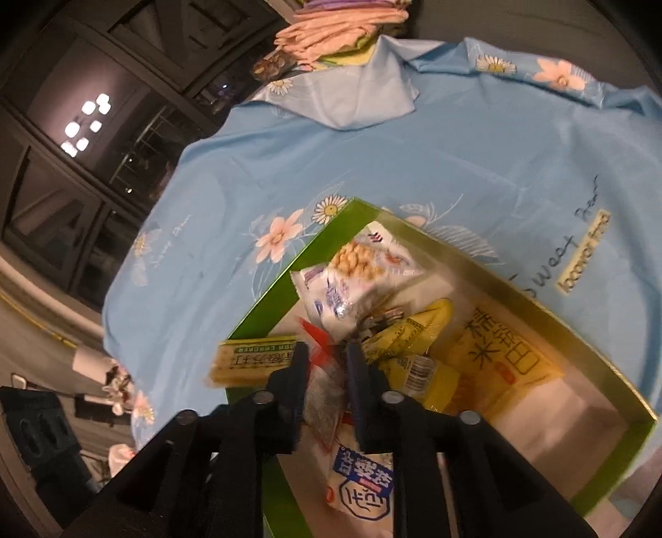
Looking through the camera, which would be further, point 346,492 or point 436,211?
point 436,211

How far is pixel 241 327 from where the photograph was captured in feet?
0.761

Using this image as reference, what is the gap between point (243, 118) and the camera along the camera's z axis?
480 mm

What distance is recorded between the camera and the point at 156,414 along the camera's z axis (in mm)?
422

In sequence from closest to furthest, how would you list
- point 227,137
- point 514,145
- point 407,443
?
point 407,443
point 514,145
point 227,137

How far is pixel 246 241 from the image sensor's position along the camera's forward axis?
1.562 feet

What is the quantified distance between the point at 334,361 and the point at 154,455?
0.365 ft

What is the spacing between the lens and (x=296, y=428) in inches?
2.79

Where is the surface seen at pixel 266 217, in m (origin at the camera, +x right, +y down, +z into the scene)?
(-0.120, -0.126, 0.469)

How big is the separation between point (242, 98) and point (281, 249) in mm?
1112

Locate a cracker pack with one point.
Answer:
(253, 360)

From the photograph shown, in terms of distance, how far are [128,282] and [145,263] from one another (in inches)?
3.80

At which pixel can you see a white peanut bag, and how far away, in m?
(356, 273), 0.166 m

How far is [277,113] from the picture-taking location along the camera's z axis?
471 mm

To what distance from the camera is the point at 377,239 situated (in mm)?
185

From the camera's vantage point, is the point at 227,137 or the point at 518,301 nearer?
the point at 518,301

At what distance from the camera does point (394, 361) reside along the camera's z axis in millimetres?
135

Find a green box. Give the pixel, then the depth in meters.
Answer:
[286,269], 0.225 meters

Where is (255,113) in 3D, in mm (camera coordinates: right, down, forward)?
(-168, -390, 474)

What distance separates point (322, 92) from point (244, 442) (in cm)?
59.5
